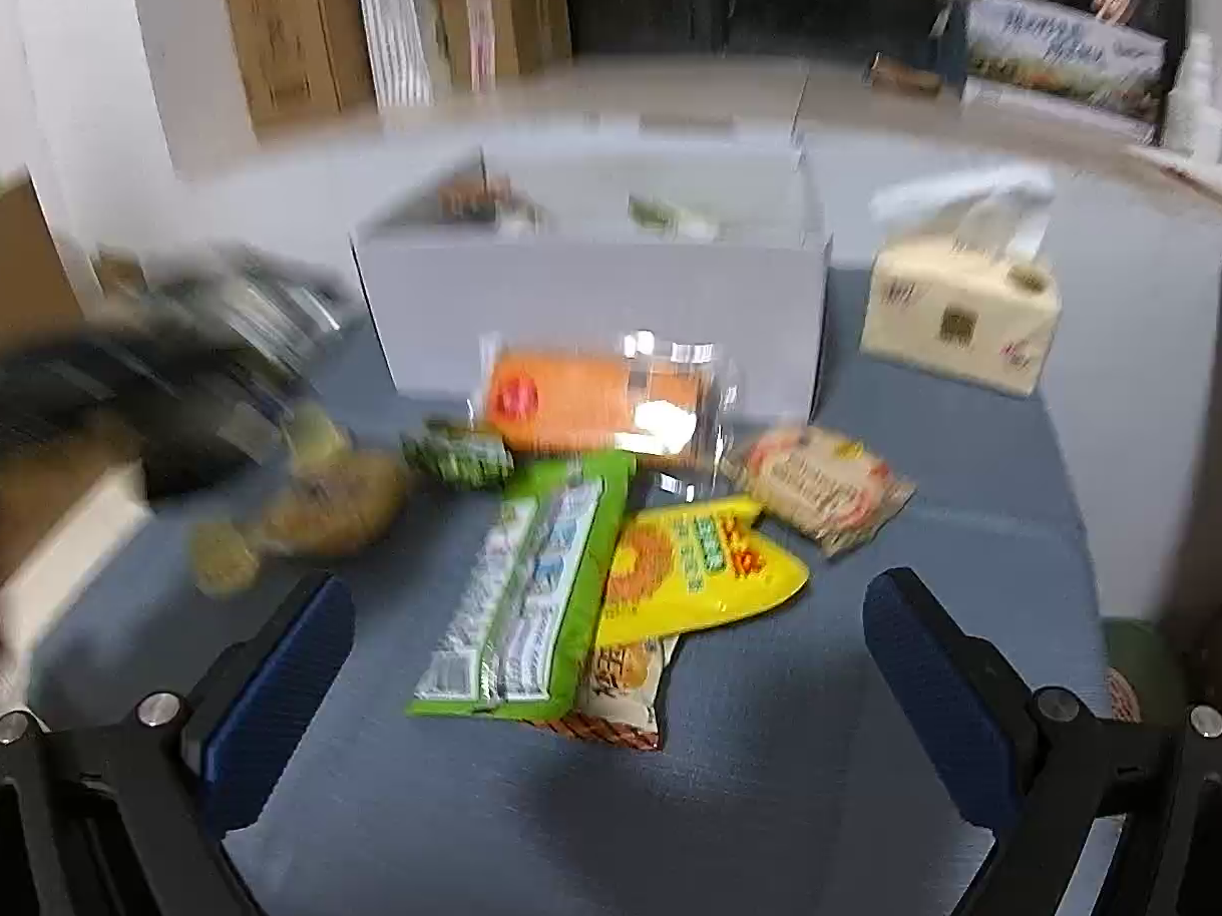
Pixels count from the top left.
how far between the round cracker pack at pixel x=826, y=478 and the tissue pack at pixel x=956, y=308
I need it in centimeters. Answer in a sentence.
In the real scene, the round cracker pack at pixel x=826, y=478 and the tissue pack at pixel x=956, y=308 are separated by 17.0 centimeters, point to point.
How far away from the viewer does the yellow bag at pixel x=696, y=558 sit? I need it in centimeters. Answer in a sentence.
The z-distance from the camera to the yellow bag at pixel x=696, y=558 is 26.1 centimeters.
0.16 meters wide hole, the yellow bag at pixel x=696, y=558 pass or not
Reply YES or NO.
YES
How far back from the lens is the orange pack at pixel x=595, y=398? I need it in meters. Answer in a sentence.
The z-distance from the camera to the orange pack at pixel x=595, y=398 is 0.344 meters.
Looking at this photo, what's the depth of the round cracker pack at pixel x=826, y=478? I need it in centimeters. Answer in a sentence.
The estimated depth of the round cracker pack at pixel x=826, y=478 from the camera is 28.7 centimeters.
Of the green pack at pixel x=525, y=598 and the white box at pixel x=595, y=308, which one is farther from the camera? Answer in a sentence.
Measured from the camera, the farther of the white box at pixel x=595, y=308 and the green pack at pixel x=525, y=598 is the white box.
